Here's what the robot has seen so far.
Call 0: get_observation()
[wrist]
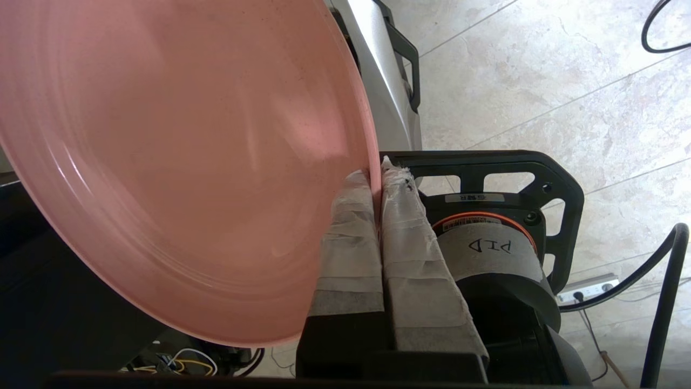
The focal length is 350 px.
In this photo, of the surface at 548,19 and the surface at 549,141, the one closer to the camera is the surface at 548,19.
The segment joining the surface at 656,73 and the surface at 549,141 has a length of 0.291 m.
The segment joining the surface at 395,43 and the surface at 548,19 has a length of 0.421 m.
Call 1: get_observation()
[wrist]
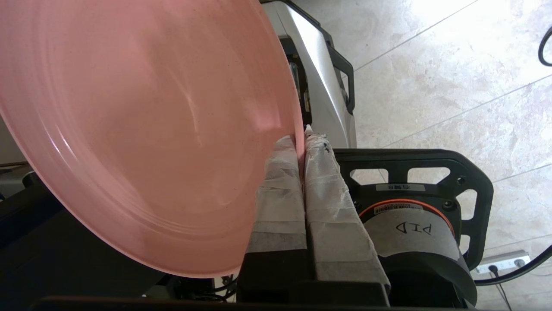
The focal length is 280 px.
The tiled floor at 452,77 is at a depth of 0.923 m.
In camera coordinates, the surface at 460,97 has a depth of 0.946 m.
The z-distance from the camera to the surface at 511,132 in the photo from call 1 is 0.967 m.
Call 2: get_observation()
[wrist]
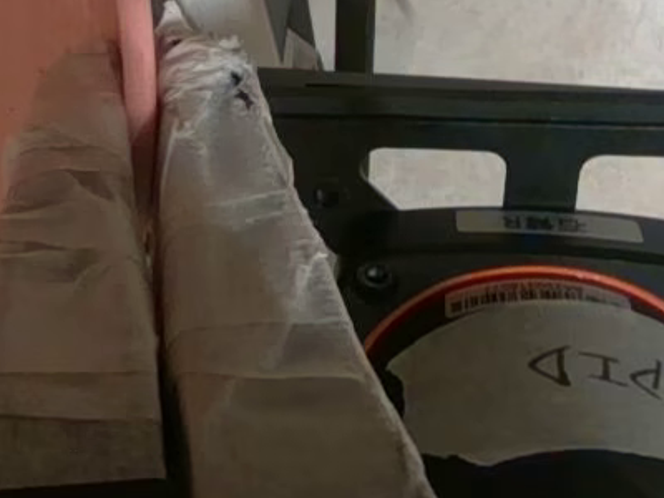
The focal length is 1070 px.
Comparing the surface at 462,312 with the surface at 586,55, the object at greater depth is the surface at 586,55.
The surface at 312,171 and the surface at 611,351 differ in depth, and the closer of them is the surface at 611,351.
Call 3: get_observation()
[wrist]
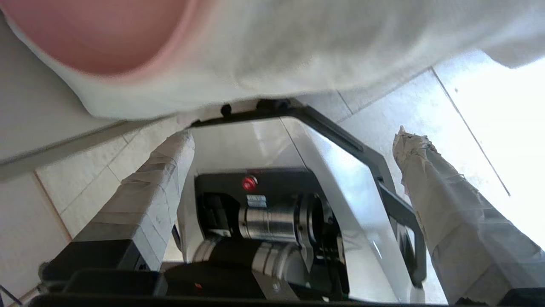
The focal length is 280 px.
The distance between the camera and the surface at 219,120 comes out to 0.529 m.
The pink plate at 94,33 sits 0.206 m from the camera.
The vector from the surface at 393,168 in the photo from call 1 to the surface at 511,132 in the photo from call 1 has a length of 1.019 m.
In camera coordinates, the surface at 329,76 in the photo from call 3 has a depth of 0.172 m.
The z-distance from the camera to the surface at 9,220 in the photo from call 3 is 1.333 m.
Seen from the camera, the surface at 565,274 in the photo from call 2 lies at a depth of 0.258 m.
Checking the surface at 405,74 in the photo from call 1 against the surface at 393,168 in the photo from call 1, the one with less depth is the surface at 393,168 in the photo from call 1.
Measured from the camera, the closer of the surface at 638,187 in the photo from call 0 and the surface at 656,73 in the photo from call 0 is the surface at 656,73 in the photo from call 0.
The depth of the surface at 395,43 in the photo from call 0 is 0.781 m.
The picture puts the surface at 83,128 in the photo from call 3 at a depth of 0.299 m.
